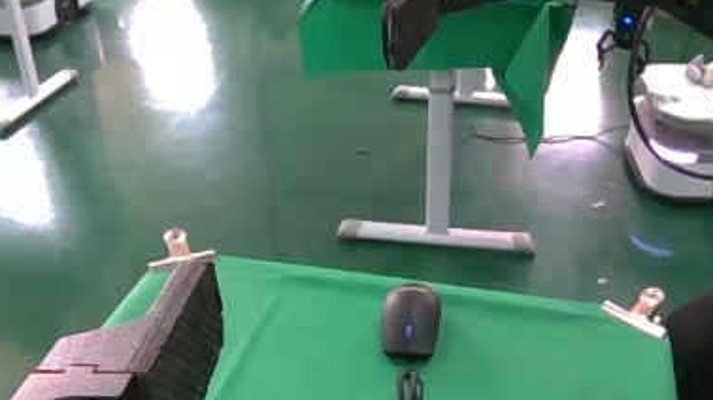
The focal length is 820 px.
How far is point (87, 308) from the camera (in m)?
1.92
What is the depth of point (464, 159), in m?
2.53
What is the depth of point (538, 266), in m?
2.07
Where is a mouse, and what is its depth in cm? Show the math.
Location: (412, 312)
Edges: (408, 361), (414, 284)
Span in pixels = √((414 - 408)² + (361 - 284)²) = 77 px
Actual span ≈ 8.3 cm
Depth = focal length × actual span / span in pixels = 820 × 8.3 / 77 = 88.4 cm
